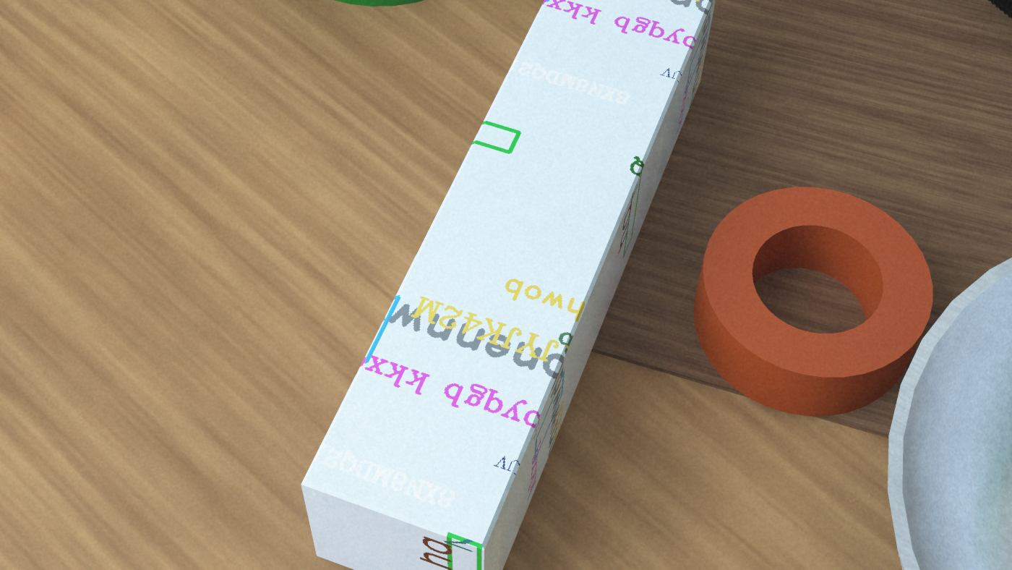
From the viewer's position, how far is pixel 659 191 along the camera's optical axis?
0.403 meters

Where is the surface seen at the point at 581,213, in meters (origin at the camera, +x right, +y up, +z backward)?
(0.018, 0.017, -0.350)

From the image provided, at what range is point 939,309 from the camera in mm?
384

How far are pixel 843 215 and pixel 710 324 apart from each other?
0.150ft

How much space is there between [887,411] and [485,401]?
0.108 m

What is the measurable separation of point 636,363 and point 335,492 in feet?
0.318

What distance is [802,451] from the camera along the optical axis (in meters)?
0.362

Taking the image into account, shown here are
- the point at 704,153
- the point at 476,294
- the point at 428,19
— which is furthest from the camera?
the point at 428,19

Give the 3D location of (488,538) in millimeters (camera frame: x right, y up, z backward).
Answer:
(-4, -52, -305)

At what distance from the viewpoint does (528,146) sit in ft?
1.186

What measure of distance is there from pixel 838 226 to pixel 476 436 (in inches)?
4.57

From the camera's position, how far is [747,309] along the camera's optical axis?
1.181 ft

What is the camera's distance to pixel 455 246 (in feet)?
1.131

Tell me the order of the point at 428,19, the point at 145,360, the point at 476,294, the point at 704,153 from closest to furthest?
the point at 476,294 < the point at 145,360 < the point at 704,153 < the point at 428,19

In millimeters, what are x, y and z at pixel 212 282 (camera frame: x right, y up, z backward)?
(-76, 1, -386)

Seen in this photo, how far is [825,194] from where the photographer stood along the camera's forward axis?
0.380 metres

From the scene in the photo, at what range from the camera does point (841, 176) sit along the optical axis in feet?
1.336

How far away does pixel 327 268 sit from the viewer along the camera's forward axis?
0.389 metres

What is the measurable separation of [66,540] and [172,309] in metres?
0.066

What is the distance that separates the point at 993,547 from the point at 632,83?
0.140 metres

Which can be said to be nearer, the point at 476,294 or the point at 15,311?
the point at 476,294

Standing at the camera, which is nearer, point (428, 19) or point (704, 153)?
point (704, 153)

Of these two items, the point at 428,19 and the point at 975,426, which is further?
the point at 428,19
